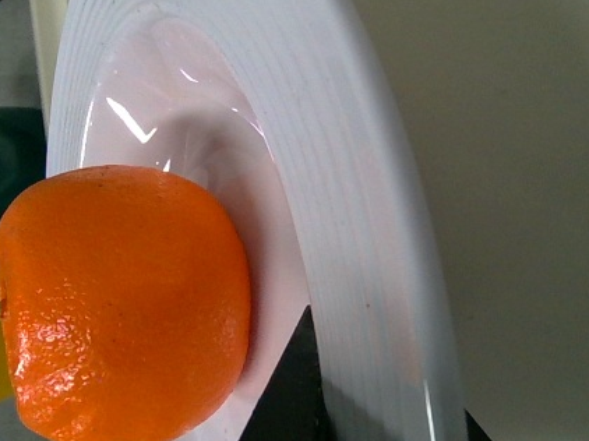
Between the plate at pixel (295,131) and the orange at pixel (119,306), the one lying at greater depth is the orange.
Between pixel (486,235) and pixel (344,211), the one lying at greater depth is pixel (486,235).
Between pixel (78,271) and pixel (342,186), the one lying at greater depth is pixel (78,271).
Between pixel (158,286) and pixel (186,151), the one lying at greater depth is pixel (186,151).
